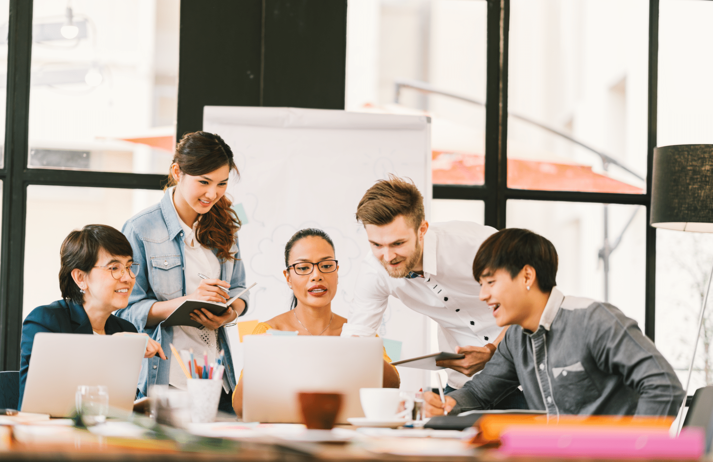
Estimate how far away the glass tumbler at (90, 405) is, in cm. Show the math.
Edge pixels: (87, 385), (87, 426)
Physical size ≈ 8.4 cm
Size in the image = 426 − 385 = 41 px
Focal length ≈ 1520 px
Depth = focal length × physical size / size in the image = 1520 × 8.4 / 41 = 311.4 cm
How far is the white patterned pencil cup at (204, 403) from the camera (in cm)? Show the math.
Edge pixels: (204, 379), (204, 422)
Physical size ≈ 9.4 cm
Size in the image = 422 − 379 = 43 px
Depth = focal length × physical size / size in the image = 1520 × 9.4 / 43 = 332.3 cm
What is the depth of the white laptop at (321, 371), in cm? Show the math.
Edge pixels: (242, 380), (383, 380)
Physical size ≈ 30.7 cm
Size in the image = 383 − 242 = 141 px
Depth = focal length × physical size / size in the image = 1520 × 30.7 / 141 = 331.0 cm
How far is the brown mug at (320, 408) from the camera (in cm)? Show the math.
Edge pixels: (298, 399), (342, 399)
Physical size ≈ 9.0 cm
Size in the image = 342 − 298 = 44 px
Depth = focal length × physical size / size in the image = 1520 × 9.0 / 44 = 310.9 cm
